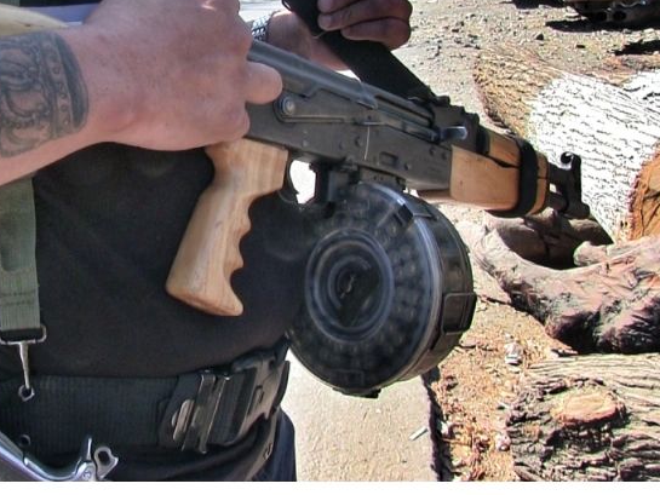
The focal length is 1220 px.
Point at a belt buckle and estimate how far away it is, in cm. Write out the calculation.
Location: (228, 401)
Opposite edges: (172, 438), (285, 362)
Apparent size = √((285 - 172)² + (438 - 362)²) = 136 px
Actual size ≈ 8.8 cm
Depth = focal length × actual size / apparent size = 1220 × 8.8 / 136 = 78.9 cm
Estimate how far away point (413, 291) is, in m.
0.845
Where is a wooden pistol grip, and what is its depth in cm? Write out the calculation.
Location: (223, 224)
Opposite edges: (193, 305), (256, 142)
Apparent size = √((256 - 193)² + (305 - 142)²) = 175 px
Actual size ≈ 11.2 cm
Depth = focal length × actual size / apparent size = 1220 × 11.2 / 175 = 78.1 cm
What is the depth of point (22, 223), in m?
0.707
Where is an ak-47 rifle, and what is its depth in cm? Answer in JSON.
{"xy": [351, 159], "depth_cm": 92.4}
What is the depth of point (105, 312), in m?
0.744
